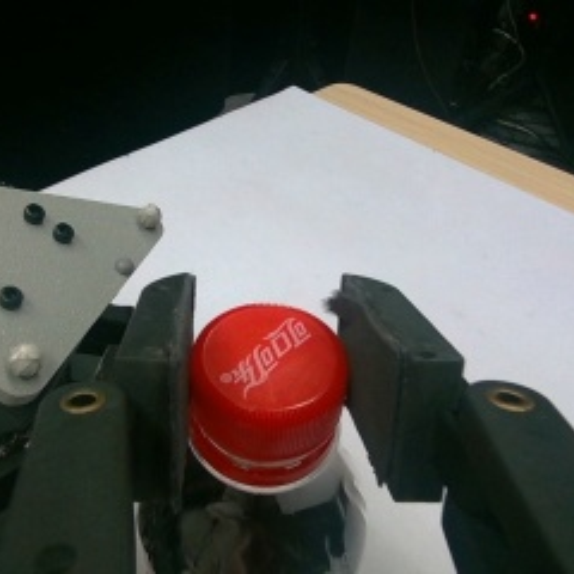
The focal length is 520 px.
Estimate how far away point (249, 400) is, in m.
0.086
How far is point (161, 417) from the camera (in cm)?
7.5
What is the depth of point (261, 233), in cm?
43.3
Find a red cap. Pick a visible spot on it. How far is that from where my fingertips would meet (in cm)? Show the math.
Where the fingertips would meet: at (262, 326), depth ≈ 11.2 cm
Red cap: at (269, 388), depth ≈ 8.8 cm
Forward = object depth − fingertip depth = 8.8 − 11.2 = -2.4 cm
Right of the fingertips ≈ -0.1 cm
Down from the fingertips ≈ 0.9 cm
Total distance = √(forward² + right² + down²) = √((-2.4)² + (-0.1)² + 0.9²) = 2.6 cm
